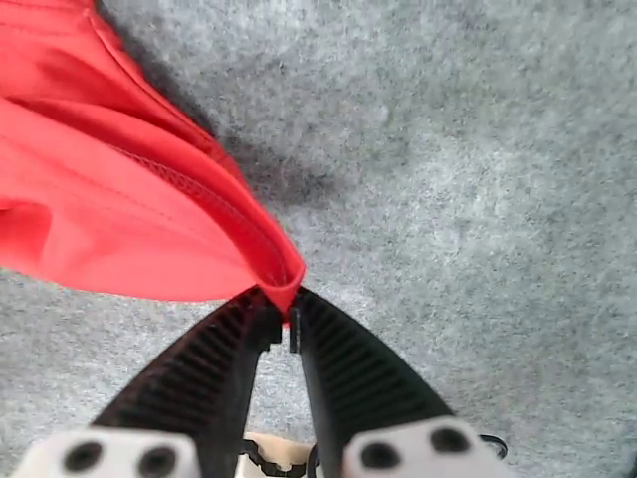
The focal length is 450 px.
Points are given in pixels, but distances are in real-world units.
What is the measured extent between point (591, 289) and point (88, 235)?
0.666 ft

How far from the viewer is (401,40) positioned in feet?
0.447

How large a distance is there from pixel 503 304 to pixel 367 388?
0.124 meters

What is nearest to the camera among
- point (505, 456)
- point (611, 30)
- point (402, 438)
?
point (402, 438)

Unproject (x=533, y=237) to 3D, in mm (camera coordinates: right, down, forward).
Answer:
(85, 2, 174)

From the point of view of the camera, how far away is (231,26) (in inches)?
5.40

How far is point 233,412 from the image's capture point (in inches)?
3.64

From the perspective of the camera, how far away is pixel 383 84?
144 millimetres

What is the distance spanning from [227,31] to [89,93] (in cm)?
4.8

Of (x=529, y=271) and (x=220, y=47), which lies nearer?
(x=220, y=47)

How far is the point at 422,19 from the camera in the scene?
0.133 meters

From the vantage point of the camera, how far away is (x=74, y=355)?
233 millimetres

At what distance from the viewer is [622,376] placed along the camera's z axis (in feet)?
0.711

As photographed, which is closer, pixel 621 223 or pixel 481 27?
pixel 481 27

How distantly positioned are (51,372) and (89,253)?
0.107 m

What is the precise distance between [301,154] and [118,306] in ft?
0.386

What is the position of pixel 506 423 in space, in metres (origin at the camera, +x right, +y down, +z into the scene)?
(0.104, 0.102, 0.243)

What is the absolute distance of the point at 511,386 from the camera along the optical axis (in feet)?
0.740

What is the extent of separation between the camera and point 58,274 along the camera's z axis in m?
0.184

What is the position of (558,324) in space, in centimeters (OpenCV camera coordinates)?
(10.8, 4.0, 20.0)

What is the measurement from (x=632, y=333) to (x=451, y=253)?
9.6 centimetres

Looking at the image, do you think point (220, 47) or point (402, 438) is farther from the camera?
point (220, 47)

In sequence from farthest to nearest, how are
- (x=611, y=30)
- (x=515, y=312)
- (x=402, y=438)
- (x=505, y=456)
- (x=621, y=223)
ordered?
(x=505, y=456) > (x=515, y=312) > (x=621, y=223) > (x=611, y=30) > (x=402, y=438)
